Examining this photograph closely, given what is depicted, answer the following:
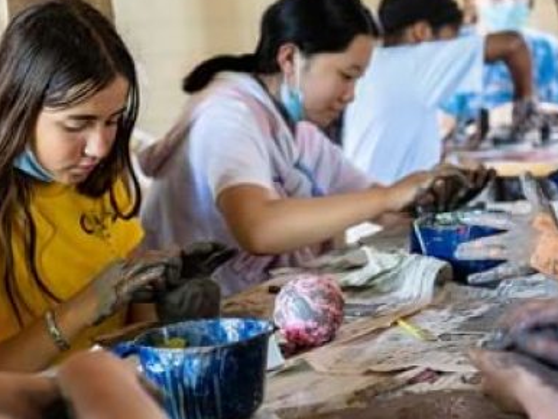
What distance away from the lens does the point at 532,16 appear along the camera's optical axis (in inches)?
214

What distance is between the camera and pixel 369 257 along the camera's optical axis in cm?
196

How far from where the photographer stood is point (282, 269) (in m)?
2.22

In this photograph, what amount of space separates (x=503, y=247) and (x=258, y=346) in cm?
67

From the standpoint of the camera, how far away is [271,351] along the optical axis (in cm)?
149

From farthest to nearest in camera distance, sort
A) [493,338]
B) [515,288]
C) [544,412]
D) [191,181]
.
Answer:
[191,181] > [515,288] > [493,338] > [544,412]

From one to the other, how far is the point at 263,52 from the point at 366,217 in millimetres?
450

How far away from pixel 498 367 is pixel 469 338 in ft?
0.98

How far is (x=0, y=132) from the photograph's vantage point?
5.85 ft

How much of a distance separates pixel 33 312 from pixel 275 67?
2.83 feet

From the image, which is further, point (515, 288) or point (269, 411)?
point (515, 288)

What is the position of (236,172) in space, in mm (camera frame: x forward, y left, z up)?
(2229, 80, 69)

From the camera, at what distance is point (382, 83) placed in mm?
3655

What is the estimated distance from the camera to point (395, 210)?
231 cm

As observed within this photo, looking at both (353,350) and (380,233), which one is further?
(380,233)

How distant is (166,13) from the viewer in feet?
17.1

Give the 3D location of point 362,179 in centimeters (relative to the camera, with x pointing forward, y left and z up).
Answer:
(276, -19, 7)

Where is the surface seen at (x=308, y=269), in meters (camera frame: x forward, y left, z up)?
(2.09, -0.05, -0.11)

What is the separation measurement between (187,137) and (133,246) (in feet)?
1.08

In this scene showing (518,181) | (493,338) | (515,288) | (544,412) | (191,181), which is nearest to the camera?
(544,412)

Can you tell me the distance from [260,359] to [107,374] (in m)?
0.38

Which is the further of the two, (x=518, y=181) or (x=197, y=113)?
(x=518, y=181)

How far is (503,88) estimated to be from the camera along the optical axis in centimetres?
431
